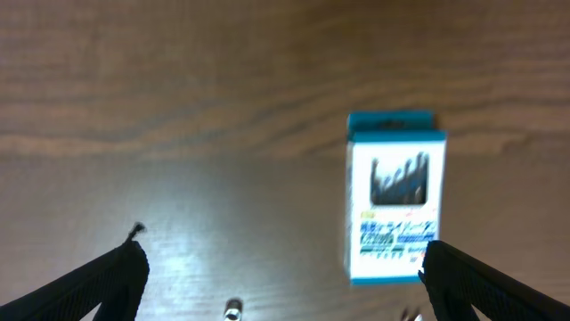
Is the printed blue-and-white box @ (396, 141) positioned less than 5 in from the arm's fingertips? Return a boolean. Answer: false
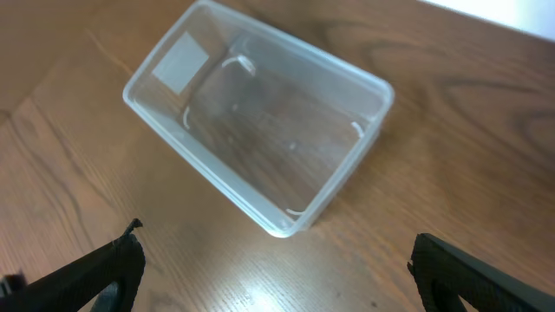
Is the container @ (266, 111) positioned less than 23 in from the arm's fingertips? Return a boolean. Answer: true
